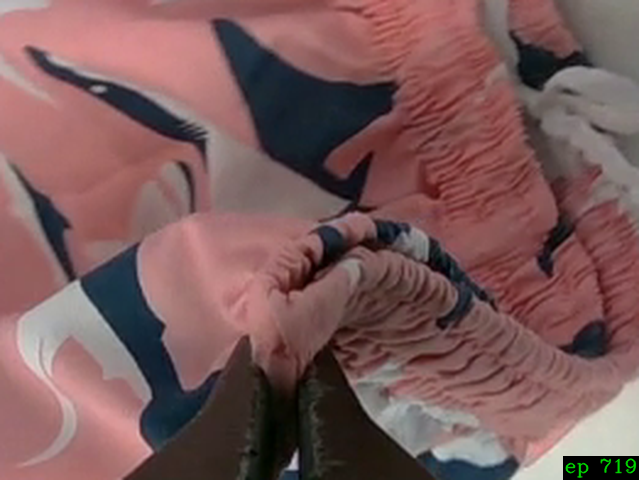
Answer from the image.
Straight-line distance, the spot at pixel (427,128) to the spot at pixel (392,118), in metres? Straight line: 0.010 m.
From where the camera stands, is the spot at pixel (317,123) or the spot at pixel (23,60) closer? I'd say the spot at pixel (317,123).
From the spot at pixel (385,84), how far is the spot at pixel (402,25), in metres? Close to 0.016 m.
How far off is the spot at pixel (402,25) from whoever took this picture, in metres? About 0.244 m from the camera.
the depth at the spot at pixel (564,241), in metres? Around 0.235 m.
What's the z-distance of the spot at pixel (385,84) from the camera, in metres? The camera is 0.250 m from the spot at pixel (385,84).
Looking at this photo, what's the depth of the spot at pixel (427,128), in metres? I'd say 0.245 m.
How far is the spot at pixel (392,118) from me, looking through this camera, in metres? Looks like 0.250 m.
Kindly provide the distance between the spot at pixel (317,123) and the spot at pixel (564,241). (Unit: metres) Roughly 0.074 m in a straight line.
